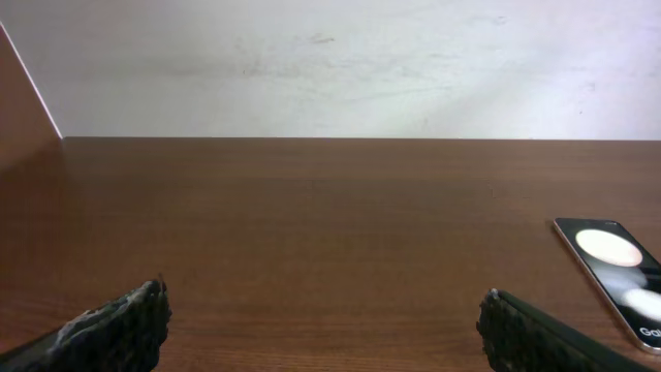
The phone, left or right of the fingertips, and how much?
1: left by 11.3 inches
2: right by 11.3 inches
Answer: 2: right by 11.3 inches
